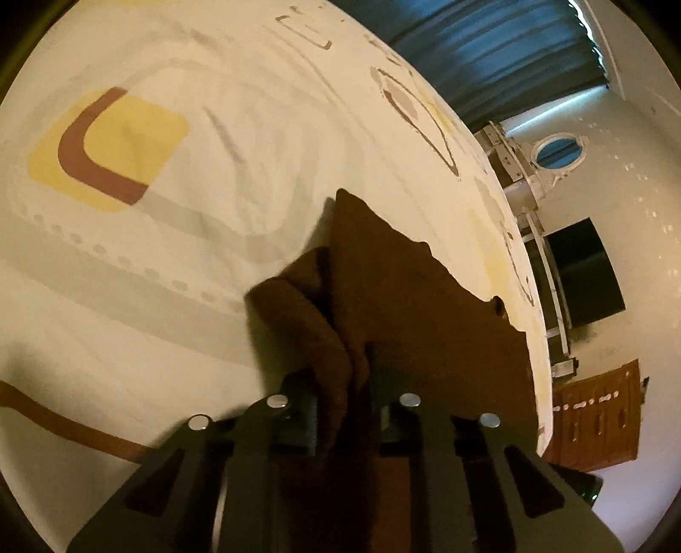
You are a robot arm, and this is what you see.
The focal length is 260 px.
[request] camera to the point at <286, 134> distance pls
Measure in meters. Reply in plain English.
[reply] From the lens, the point at <286, 134> is about 0.151 m away.
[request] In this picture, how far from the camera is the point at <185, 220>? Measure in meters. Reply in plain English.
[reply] The camera sees the point at <185, 220> at a depth of 0.093 m.
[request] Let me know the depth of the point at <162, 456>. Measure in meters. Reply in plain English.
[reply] Looking through the camera, the point at <162, 456> is about 0.047 m away.
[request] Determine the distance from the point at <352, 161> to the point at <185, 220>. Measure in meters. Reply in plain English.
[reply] The actual distance between the point at <352, 161> and the point at <185, 220> is close to 0.142 m.
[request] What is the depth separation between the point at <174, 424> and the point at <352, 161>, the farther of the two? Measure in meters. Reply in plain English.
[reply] The point at <352, 161> is more remote from the camera than the point at <174, 424> by 0.126 m.
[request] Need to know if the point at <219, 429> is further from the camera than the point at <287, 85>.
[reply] no
